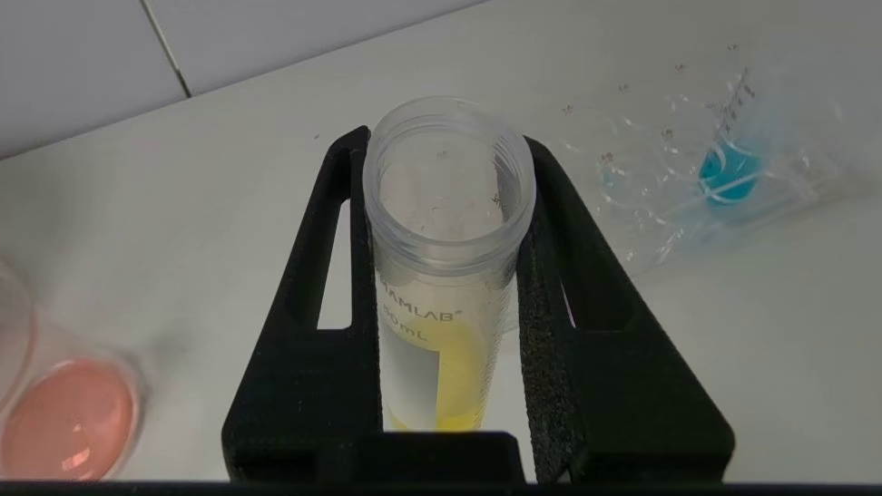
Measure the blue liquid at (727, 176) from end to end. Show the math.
Real size ~ 3.1 cm
Endpoints: (702, 164), (752, 189)
Size in the image = sqrt((752 - 702)**2 + (189 - 164)**2) = 56 px
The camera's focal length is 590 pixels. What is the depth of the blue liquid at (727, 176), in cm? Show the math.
Distance from the camera = focal length * real size / size in the image = 590 * 3.1 / 56 = 32.7 cm
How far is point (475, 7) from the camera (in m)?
0.485
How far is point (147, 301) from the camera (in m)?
0.350
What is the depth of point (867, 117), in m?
0.391
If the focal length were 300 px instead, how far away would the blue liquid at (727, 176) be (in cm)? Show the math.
Distance from the camera = focal length * real size / size in the image = 300 * 3.1 / 56 = 16.6 cm
